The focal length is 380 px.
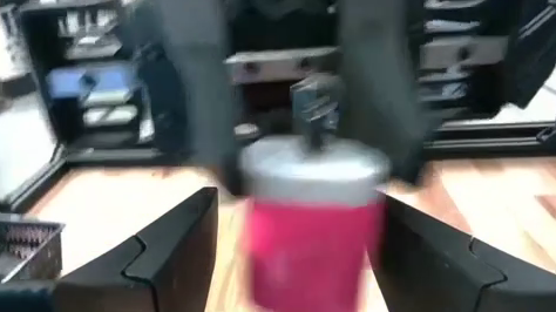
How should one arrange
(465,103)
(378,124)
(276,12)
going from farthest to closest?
1. (465,103)
2. (276,12)
3. (378,124)

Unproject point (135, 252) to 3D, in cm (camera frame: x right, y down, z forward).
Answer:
(-2.6, 1.8, 6.8)

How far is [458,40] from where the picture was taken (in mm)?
149

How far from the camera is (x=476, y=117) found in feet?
0.546

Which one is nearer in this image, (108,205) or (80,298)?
(80,298)

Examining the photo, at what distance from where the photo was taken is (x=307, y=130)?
0.079 metres

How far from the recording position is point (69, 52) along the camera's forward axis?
5.20 inches

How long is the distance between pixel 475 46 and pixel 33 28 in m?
0.161

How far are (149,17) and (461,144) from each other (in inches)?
21.19

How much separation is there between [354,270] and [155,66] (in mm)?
86

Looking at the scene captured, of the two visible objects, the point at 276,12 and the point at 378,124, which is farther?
the point at 276,12

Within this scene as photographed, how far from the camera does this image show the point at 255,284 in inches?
3.29

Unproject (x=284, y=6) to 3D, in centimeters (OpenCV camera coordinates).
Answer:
(0.2, -5.6, 14.0)

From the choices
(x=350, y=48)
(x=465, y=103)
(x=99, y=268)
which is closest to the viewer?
(x=99, y=268)

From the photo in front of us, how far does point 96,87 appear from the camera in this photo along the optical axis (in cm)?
13.4

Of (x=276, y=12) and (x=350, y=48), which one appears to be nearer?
(x=350, y=48)

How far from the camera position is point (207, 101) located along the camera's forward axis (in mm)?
93

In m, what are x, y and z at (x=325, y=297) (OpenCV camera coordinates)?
(0.010, 0.029, 0.079)

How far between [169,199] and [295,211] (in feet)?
1.503

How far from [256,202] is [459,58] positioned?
4.43 inches

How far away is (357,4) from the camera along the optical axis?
0.393ft

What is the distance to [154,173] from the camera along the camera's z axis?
0.573 m
